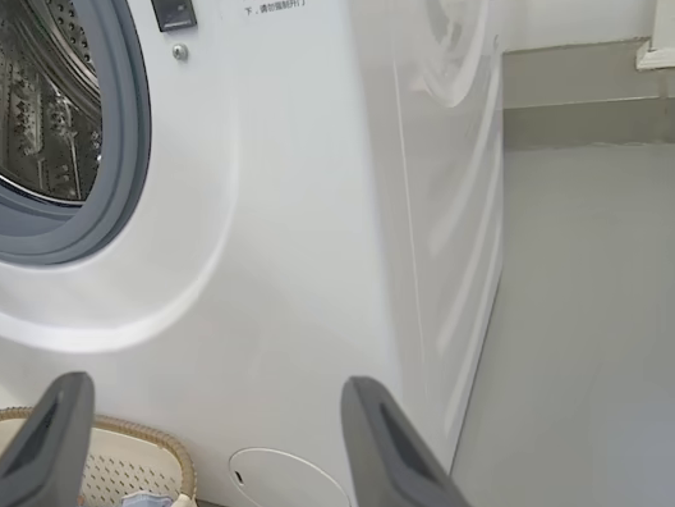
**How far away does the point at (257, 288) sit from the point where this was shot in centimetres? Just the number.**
38.5

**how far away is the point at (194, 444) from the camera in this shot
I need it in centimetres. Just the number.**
51.5

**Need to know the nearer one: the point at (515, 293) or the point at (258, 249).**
point at (258, 249)

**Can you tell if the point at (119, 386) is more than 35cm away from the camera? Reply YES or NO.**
YES

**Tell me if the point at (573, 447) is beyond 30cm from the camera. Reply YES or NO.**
YES

